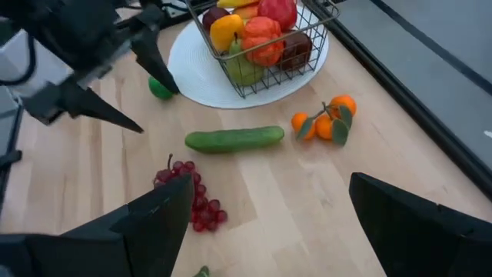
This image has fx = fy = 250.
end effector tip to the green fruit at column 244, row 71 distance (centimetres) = 38.0
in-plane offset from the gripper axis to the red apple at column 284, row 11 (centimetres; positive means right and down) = (6.0, -12.0)
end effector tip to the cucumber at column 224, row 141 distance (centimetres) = 29.9
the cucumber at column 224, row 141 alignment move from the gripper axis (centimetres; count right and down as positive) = (-4.7, 8.8)
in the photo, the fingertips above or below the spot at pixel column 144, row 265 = above
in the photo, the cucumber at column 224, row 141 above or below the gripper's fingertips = above
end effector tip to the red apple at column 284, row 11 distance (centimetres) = 44.8
